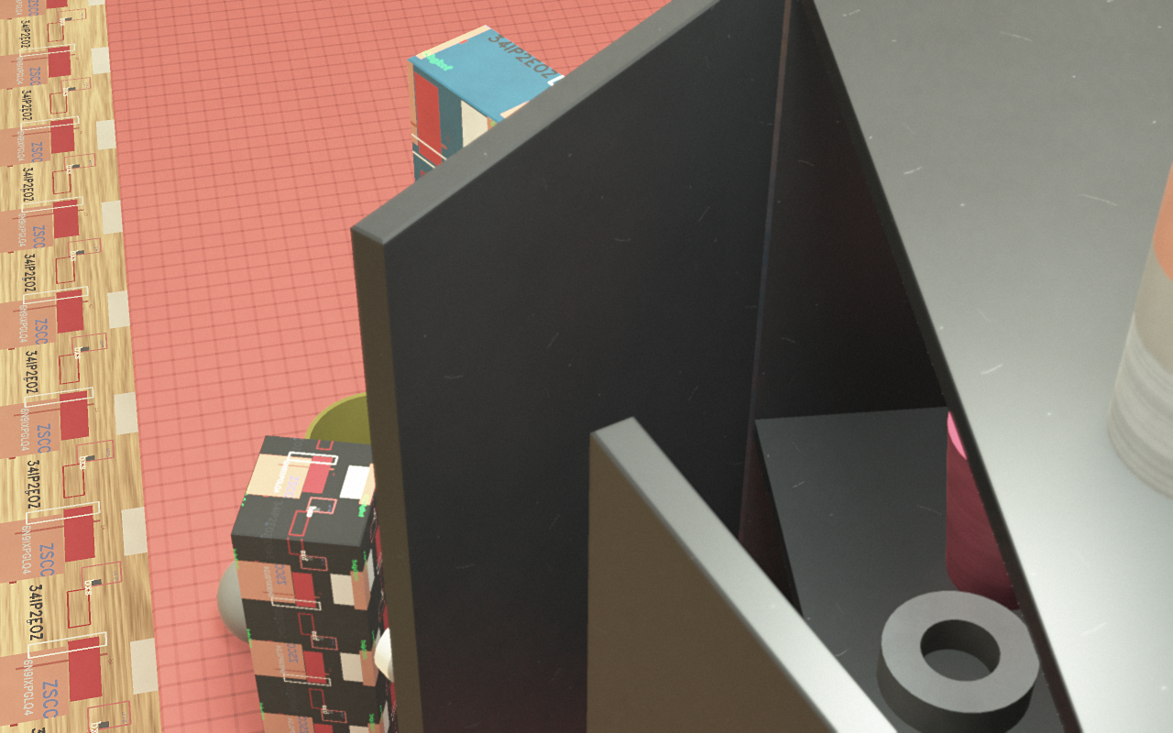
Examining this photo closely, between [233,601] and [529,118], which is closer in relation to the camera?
[529,118]

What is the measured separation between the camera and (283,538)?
35.52 inches

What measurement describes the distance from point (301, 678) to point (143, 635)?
1.18m

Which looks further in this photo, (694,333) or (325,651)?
(325,651)

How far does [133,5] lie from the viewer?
5.392ft

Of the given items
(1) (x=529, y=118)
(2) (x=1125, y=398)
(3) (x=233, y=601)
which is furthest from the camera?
(3) (x=233, y=601)

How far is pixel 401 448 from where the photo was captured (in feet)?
2.14

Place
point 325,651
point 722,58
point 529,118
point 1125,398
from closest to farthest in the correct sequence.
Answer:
point 1125,398
point 529,118
point 722,58
point 325,651

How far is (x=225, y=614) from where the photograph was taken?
42.76 inches

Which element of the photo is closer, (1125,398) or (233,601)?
(1125,398)

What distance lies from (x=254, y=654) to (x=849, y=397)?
1.078 ft

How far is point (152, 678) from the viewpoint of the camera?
2.05 metres

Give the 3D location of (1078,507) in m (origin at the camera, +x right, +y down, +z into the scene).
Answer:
(0.131, 0.038, 0.507)

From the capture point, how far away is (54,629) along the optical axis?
2.10 metres

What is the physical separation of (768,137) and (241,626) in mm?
471

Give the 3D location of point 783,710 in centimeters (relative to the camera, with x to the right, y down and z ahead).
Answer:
(4.9, 8.6, 47.4)

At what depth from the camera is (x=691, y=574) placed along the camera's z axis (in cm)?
49.7

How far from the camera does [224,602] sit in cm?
108.6

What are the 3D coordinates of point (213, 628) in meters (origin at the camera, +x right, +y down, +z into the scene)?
(-0.220, 0.155, 1.124)

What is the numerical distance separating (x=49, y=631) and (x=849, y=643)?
4.914 ft

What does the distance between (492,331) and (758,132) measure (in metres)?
0.17

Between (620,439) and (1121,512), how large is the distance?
0.14 meters

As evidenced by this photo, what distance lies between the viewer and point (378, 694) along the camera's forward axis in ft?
3.22
